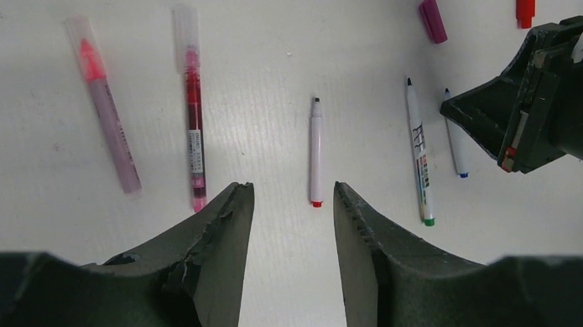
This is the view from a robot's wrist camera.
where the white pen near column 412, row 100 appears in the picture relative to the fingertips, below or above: above
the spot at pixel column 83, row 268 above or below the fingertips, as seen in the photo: below
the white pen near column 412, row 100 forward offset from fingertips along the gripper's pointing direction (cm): 15
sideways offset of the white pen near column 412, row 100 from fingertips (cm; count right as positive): 10
